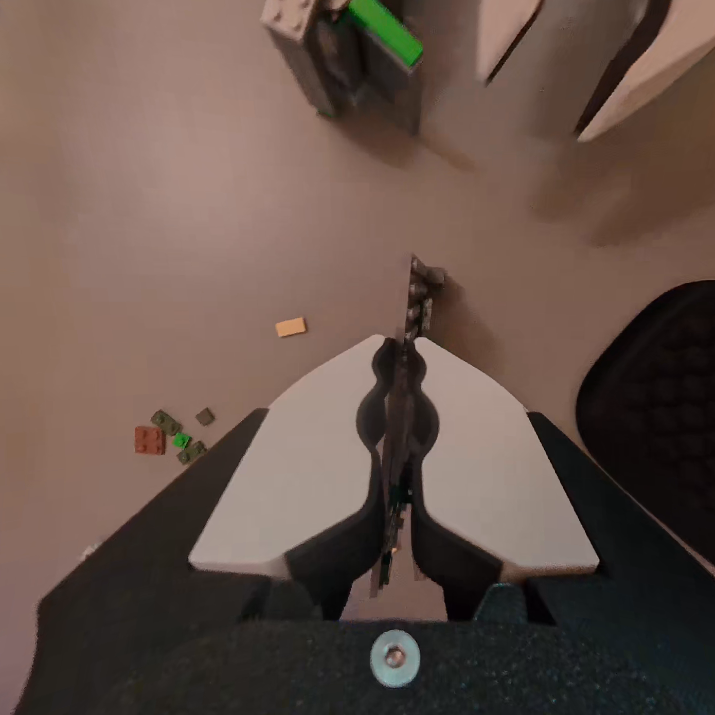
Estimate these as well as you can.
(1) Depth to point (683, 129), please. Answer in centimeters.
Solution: Looking through the camera, point (683, 129) is about 21.1 centimeters away.
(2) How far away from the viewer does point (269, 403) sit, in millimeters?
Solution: From where the picture was taken, point (269, 403) is about 254 millimeters away.
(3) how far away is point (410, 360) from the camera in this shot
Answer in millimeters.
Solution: Point (410, 360) is at a depth of 124 millimeters.
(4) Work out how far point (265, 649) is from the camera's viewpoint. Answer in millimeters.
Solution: The z-distance from the camera to point (265, 649) is 50 millimeters.
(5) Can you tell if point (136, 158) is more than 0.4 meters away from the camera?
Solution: no
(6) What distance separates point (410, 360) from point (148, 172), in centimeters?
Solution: The distance from point (410, 360) to point (148, 172) is 20.8 centimeters.
